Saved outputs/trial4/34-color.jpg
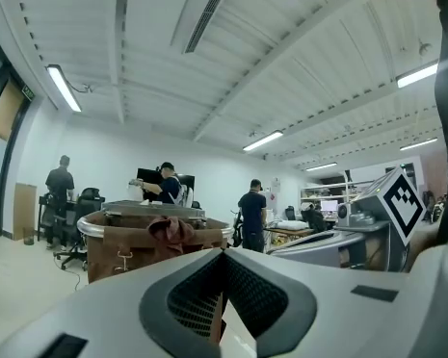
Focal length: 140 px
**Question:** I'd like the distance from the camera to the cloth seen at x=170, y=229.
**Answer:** About 0.29 m.

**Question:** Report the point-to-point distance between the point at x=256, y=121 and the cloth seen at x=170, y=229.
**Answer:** It's about 3.28 m.

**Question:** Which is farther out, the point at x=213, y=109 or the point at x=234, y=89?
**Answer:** That's the point at x=213, y=109.

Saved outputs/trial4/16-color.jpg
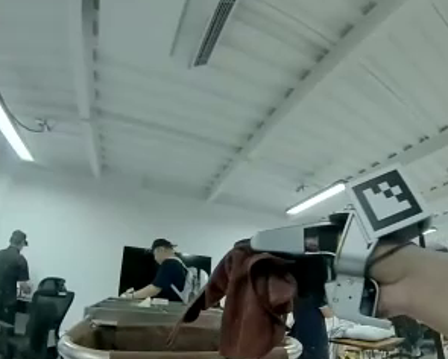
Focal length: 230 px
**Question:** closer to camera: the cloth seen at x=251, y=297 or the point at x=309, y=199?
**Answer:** The cloth seen at x=251, y=297 sits closer.

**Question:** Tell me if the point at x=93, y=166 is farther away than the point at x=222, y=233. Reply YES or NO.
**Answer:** NO

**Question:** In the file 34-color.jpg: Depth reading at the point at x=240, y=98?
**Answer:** Its depth is about 2.41 m.

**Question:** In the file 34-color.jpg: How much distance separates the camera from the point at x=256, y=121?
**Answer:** Somewhere near 3.13 m.

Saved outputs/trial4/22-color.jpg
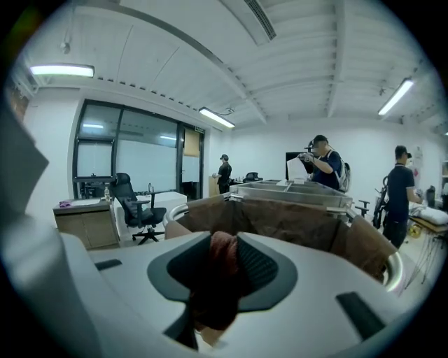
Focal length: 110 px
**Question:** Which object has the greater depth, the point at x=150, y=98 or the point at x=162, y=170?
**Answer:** The point at x=162, y=170 lies farther out.

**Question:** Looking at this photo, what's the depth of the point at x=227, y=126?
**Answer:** Roughly 3.60 m from the viewpoint.

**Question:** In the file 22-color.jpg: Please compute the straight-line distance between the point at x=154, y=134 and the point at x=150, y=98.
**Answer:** Around 0.92 m, point to point.

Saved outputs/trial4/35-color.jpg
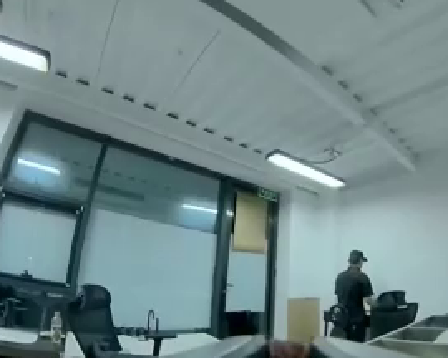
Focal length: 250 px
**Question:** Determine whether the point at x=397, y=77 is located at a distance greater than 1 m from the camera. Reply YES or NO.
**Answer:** YES

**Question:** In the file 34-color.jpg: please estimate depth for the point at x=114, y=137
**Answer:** Somewhere near 2.76 m.

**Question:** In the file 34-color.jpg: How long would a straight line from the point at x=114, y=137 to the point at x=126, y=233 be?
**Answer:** About 3.52 m, straight-line.

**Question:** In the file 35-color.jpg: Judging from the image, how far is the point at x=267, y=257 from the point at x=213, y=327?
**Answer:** 1.26 m

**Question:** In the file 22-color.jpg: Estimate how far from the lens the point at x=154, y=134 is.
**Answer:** Around 2.37 m.

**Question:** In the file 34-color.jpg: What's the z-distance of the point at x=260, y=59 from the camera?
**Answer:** Depth: 1.59 m.

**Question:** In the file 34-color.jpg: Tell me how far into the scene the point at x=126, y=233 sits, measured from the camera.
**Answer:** Close to 0.26 m.

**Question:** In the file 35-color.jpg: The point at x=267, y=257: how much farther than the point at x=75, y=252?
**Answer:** Looks like 1.05 m.

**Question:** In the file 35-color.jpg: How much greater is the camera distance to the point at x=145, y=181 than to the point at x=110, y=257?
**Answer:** About 0.45 m further away.

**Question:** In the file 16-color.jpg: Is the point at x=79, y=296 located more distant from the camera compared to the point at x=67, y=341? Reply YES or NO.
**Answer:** YES

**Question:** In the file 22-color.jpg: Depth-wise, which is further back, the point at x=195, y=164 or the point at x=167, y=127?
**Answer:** The point at x=195, y=164, I'd say.

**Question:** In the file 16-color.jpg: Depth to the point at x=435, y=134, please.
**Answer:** Looks like 2.23 m.

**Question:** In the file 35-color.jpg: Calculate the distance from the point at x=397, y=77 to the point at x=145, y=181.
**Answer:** Best guess: 2.92 m.

